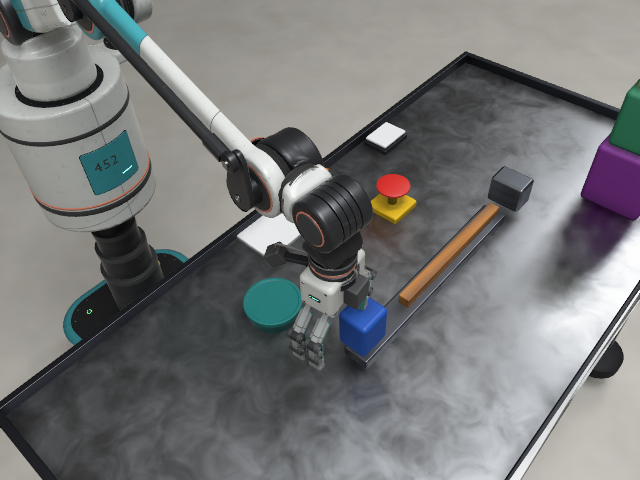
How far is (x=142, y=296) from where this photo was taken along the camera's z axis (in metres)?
1.086

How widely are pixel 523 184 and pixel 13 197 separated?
2.283 m

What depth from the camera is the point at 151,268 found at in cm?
173.6

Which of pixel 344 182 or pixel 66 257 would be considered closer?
pixel 344 182

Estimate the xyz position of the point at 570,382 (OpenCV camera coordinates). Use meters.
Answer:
(0.393, 0.224, 0.941)

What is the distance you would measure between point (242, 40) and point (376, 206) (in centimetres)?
257.5

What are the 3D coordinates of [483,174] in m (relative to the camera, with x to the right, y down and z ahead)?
(0.359, -0.144, 1.314)

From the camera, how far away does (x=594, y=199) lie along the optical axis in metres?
1.227

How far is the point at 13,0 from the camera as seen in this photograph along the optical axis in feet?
3.497

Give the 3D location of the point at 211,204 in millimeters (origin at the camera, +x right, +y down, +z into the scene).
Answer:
(-464, -152, 2560)

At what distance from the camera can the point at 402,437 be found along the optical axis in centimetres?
91.5

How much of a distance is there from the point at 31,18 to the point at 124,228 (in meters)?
0.677

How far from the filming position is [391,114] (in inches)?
56.92

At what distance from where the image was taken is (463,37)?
3.425 meters

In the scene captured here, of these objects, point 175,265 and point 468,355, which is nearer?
point 468,355

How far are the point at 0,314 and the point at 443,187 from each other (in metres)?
1.748

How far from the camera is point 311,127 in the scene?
9.521 ft

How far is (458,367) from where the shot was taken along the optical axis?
99.3cm

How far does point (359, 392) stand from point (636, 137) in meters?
0.688

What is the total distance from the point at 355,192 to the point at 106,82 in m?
0.835

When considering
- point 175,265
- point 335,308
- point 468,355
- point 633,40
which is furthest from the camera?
point 633,40

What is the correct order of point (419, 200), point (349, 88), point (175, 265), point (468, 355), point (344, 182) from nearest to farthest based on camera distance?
point (344, 182), point (468, 355), point (419, 200), point (175, 265), point (349, 88)

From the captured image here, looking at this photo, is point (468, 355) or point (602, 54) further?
point (602, 54)
